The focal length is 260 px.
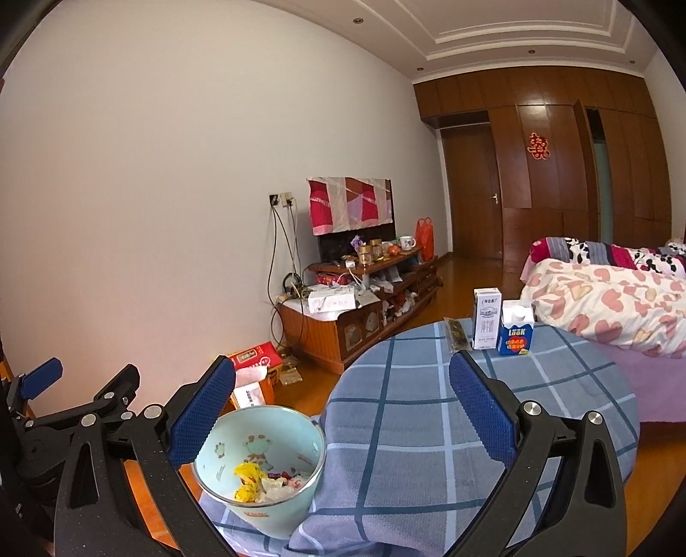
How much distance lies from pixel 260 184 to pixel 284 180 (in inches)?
7.37

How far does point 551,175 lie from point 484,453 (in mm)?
3413

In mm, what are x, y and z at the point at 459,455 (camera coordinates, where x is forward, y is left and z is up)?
(271, -160, -233)

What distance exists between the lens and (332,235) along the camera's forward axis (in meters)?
1.74

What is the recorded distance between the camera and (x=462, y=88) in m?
2.58

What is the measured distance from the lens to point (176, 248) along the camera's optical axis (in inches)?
45.41

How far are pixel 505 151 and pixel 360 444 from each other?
3554mm

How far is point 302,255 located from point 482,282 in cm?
214.1

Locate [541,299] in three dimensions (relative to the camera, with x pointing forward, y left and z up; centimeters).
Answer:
(72.8, -70.6, -6.2)

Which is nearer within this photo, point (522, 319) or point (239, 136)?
point (522, 319)

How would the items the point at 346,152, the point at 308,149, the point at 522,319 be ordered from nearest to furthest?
1. the point at 522,319
2. the point at 308,149
3. the point at 346,152

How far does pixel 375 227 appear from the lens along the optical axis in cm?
205.1

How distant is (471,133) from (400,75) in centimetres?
136.5

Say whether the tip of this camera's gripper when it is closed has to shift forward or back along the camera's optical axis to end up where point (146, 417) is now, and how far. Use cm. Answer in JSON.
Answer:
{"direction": "back", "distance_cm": 6.6}

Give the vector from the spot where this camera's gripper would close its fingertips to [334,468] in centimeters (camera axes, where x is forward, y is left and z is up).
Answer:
(15.8, 0.8, -21.1)

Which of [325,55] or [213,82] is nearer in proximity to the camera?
[213,82]

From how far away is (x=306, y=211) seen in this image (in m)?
1.77

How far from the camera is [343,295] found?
132.2cm

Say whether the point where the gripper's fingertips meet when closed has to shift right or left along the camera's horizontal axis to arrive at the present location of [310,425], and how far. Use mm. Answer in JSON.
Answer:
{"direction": "left", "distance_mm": 50}

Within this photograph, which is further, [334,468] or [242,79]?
[242,79]

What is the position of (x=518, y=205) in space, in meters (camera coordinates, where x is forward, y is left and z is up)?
(2.686, -2.246, 0.957)

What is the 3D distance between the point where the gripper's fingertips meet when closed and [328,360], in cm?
141.5

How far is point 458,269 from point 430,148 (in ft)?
5.95

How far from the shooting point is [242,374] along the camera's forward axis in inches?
45.06

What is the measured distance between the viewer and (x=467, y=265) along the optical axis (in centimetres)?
349.2

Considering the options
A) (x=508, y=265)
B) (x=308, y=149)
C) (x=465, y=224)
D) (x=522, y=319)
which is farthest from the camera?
(x=465, y=224)

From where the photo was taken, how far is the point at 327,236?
1710mm
